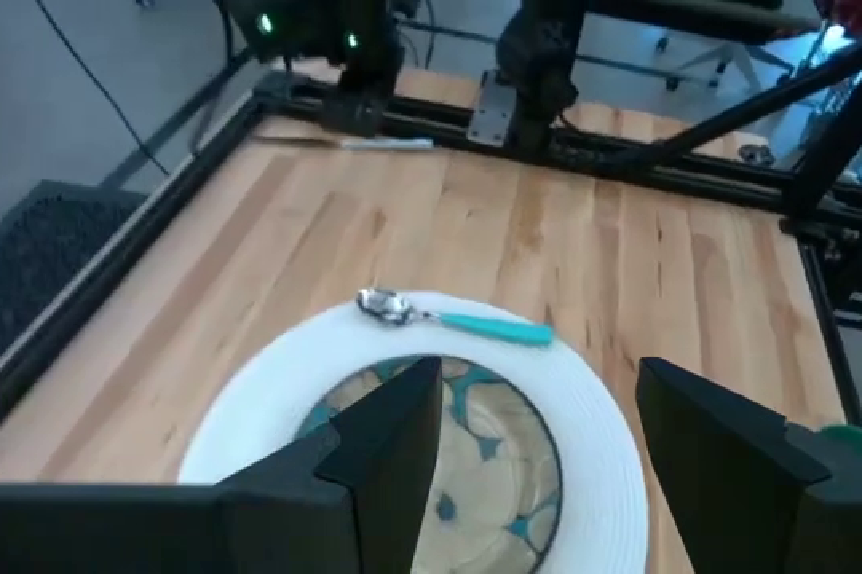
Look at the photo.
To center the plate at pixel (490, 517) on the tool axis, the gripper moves 1.6 centimetres left and 24.3 centimetres down.
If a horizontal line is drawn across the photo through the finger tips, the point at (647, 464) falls below it.
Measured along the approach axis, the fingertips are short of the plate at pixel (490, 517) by 21.7 centimetres.
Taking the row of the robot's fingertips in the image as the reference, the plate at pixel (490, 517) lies below it.
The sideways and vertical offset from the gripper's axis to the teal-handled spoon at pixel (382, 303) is 12.4 centimetres left and 12.8 centimetres down.
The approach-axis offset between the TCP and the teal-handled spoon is 37.4 centimetres.
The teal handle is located 40.0 centimetres from the end effector's fingertips.
